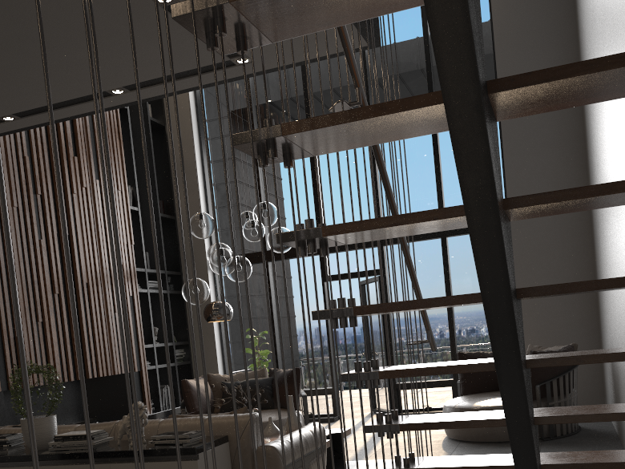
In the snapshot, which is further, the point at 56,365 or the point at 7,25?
the point at 56,365

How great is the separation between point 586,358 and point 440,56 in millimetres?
1188

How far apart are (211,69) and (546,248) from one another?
6147 millimetres

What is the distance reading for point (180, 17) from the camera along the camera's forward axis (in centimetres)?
164

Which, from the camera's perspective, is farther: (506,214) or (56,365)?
(56,365)

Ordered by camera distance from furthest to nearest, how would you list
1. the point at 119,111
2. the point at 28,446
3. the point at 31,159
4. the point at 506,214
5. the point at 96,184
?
the point at 119,111
the point at 96,184
the point at 31,159
the point at 28,446
the point at 506,214

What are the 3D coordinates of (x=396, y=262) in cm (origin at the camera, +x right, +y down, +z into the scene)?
(115, 39, 973)

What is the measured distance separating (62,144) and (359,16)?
23.1 ft

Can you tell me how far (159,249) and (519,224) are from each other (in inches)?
194

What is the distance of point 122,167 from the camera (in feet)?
30.2

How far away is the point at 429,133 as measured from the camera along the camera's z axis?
190cm

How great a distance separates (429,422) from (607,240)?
4313 mm

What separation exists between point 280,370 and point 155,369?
6.61 feet

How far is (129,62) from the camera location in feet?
11.9

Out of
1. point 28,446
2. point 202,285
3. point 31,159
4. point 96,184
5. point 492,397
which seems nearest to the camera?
point 28,446

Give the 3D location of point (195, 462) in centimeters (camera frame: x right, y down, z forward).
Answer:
(-65, 124, 371)

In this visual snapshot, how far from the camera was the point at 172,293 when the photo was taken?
10143 millimetres

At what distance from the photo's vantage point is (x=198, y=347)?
1031 cm

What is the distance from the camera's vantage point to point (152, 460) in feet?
12.5

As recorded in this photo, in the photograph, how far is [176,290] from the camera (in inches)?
412

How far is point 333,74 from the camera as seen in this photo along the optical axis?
10.3m

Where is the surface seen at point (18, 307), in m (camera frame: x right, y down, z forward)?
(-0.38, 0.09, 0.90)

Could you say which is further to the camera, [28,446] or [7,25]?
[28,446]
